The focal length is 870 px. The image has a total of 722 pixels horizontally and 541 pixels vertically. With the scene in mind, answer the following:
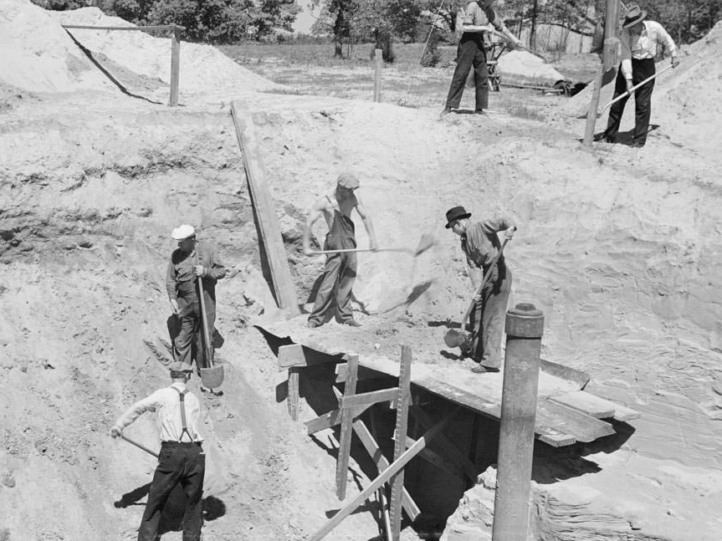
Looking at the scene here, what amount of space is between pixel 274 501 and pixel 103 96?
6.19 metres

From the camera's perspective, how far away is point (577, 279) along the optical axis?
30.1ft

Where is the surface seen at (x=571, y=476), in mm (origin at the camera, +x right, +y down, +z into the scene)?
(1863, 1819, 7704)

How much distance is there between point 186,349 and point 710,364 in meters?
5.29

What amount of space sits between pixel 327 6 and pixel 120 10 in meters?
8.15

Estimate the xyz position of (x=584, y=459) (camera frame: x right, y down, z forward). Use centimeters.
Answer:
(200, 169, 781)

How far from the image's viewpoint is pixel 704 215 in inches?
344

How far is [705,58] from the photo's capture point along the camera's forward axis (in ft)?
39.3

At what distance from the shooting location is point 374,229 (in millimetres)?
10567

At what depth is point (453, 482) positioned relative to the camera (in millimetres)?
10124

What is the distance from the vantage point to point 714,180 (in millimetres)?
9260

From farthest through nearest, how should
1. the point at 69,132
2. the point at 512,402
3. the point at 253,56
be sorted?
the point at 253,56 → the point at 69,132 → the point at 512,402

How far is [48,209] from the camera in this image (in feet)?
31.3

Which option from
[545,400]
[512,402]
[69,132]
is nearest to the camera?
[512,402]

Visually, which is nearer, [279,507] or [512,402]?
[512,402]

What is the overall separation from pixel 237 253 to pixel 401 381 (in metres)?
3.20

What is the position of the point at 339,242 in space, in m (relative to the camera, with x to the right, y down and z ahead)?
(-0.25, -0.32, 9.82)

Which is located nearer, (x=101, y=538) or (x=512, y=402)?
(x=512, y=402)

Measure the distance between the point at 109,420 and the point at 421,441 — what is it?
3.20 metres

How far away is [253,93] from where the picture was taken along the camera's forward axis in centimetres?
1350

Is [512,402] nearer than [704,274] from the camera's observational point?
Yes

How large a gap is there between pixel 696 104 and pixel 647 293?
401 centimetres

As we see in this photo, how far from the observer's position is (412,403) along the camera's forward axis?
898cm
